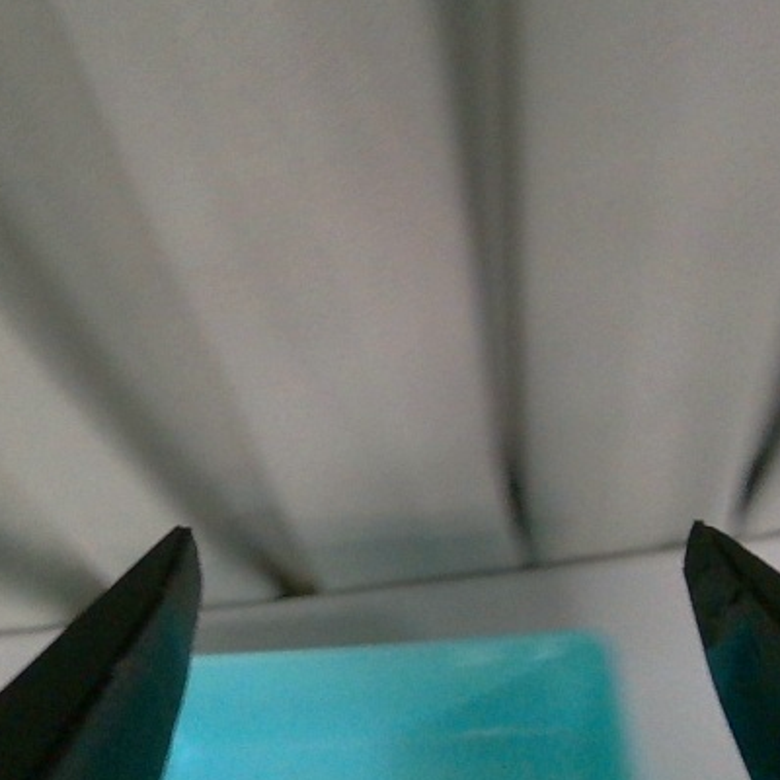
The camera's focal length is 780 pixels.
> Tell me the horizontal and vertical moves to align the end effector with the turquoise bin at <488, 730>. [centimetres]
5 centimeters right, 27 centimeters down
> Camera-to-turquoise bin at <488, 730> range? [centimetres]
approximately 37 centimeters
